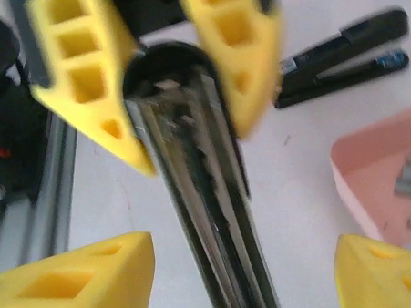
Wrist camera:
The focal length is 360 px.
**Question:** Would the pink tray at pixel column 360, row 168 remain out ahead of the end effector after it moves 0.1 m forward?
1: Yes
2: No
**Answer:** 1: Yes

**Question:** What side-to-side motion aligns the claw with the pink tray at pixel column 360, row 168?
1: left by 0.095 m
2: right by 0.095 m
**Answer:** 2: right by 0.095 m

